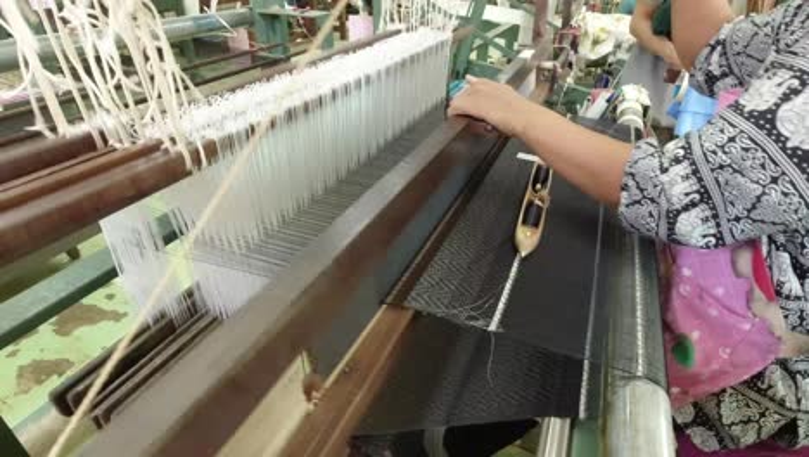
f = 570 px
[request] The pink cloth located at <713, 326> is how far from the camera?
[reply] I'd estimate 89.7 centimetres.
